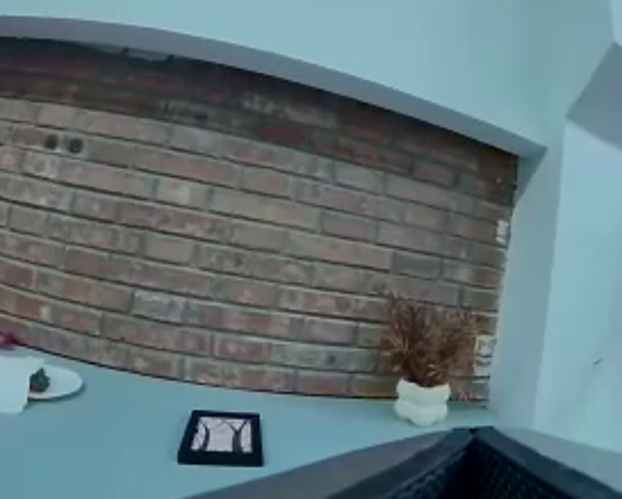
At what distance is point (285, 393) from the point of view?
75.7 centimetres

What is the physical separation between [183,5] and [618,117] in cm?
101.4

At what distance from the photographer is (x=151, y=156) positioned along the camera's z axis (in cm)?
78.9

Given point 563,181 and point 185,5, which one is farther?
point 185,5

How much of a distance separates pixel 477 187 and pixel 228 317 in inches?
26.05

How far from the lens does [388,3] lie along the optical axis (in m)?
0.686

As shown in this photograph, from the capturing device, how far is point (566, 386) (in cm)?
57.0

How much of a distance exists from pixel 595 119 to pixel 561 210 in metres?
0.267

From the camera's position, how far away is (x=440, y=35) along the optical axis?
0.686 meters

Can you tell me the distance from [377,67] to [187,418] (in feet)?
2.419

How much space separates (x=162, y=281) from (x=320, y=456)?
0.484m

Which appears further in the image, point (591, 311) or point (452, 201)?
point (452, 201)

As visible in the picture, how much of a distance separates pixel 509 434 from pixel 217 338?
736 millimetres

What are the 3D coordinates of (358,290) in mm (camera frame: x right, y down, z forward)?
(103, 92, 778)

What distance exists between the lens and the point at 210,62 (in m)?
0.806

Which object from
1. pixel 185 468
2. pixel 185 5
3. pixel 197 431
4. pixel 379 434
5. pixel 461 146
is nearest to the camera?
pixel 185 468

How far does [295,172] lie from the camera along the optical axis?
793 millimetres

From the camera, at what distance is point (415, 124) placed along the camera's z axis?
0.807 m

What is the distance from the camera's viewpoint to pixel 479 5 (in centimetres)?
69.5

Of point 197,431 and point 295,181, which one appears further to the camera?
point 295,181

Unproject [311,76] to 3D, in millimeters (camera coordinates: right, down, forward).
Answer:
(-19, -360, 715)

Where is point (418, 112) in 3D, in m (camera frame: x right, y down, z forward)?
(0.222, -0.314, 0.729)

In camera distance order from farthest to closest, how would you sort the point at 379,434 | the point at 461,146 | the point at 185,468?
the point at 461,146, the point at 379,434, the point at 185,468
